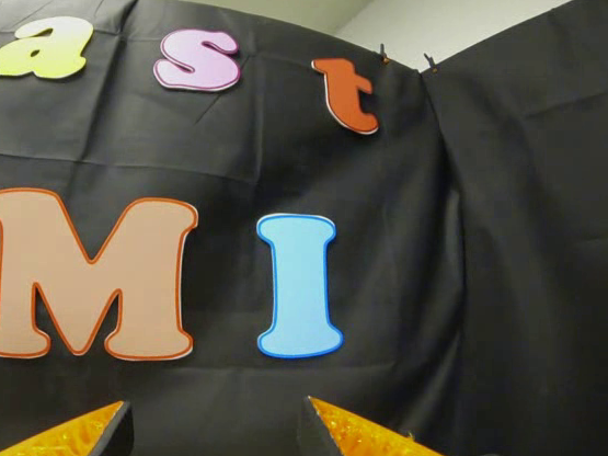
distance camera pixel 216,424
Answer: Approx. 487 mm
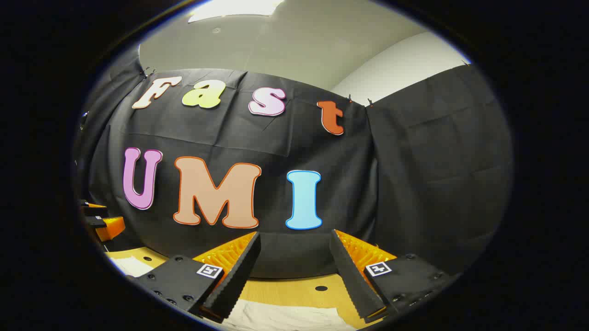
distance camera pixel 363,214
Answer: Approx. 726 mm
